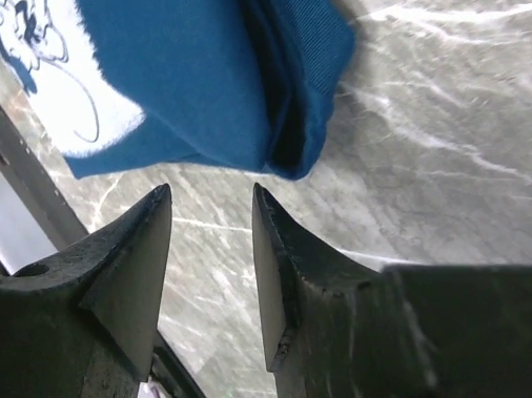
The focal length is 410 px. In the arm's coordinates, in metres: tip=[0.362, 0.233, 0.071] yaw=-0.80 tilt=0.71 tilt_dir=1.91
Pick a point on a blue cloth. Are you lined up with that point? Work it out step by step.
Blue cloth: pixel (212, 30)
Spot straight below the gripper: (244, 166)
Offset right in the image: about -0.020 m
Offset up in the image: about 0.049 m
Image right, in the arm's axes = (cos(yaw), sin(yaw)) = (cos(-0.80), sin(-0.80)) = (0.697, -0.717)
Image up, in the arm's axes = (-sin(yaw), cos(yaw)) = (0.717, 0.697)
Move = offset right * image right + offset up * image up = -0.020 * (0.697, -0.717) + 0.049 * (0.717, 0.697) = (0.021, 0.048) m
New position = tip + move = (0.362, 0.233) + (0.021, 0.048) = (0.383, 0.281) m
Distance to move = sqrt(0.021^2 + 0.048^2) = 0.052 m
Lined up (within 0.02 m)? 0.052 >= 0.02, so no
